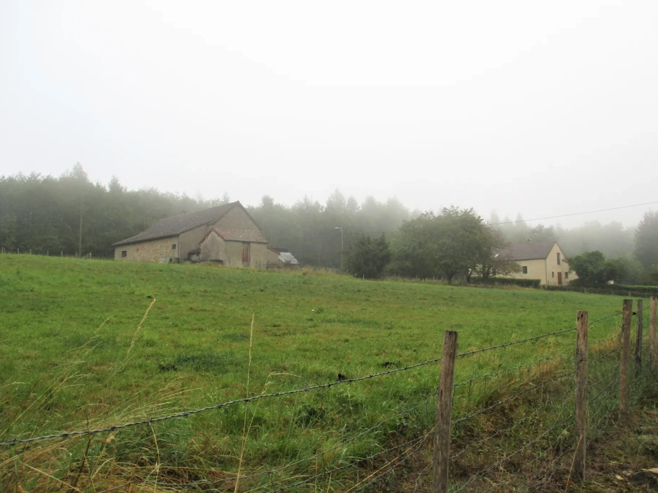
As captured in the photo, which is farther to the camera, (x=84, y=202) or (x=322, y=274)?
(x=84, y=202)

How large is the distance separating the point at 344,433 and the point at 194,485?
163 centimetres

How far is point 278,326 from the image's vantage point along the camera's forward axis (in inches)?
464

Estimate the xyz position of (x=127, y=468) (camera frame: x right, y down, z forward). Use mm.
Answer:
(-1226, 1360, 2742)

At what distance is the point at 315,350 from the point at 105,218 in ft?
201

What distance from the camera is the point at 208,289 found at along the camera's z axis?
17.8 metres

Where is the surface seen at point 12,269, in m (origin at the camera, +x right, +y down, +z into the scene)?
(-12.10, 0.87, 17.33)

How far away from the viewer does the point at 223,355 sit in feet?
25.8

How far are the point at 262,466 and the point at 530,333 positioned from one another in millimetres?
10707

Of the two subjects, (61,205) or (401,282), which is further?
(61,205)

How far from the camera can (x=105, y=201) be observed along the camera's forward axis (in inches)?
2501

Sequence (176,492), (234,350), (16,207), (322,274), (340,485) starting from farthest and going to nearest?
(16,207), (322,274), (234,350), (340,485), (176,492)

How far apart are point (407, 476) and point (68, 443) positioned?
103 inches

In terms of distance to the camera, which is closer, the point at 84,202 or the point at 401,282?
the point at 401,282

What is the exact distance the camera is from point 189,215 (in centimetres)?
4518

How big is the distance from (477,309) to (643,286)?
128 feet

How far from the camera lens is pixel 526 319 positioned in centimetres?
1609

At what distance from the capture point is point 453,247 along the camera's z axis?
4551cm

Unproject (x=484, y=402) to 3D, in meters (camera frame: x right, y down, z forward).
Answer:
(1.84, 1.84, 5.17)

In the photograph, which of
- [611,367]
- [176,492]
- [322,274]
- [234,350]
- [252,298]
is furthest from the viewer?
[322,274]

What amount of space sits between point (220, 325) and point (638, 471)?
926cm

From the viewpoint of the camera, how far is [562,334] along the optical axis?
478 inches

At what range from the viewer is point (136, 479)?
9.51 ft
